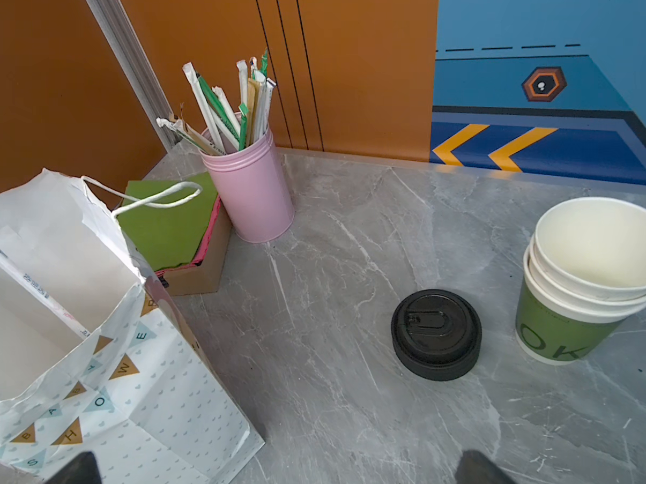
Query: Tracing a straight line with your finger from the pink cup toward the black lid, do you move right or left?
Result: Right
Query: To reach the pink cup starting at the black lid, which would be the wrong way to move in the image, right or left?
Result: Right
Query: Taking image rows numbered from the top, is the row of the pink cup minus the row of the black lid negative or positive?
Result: Negative
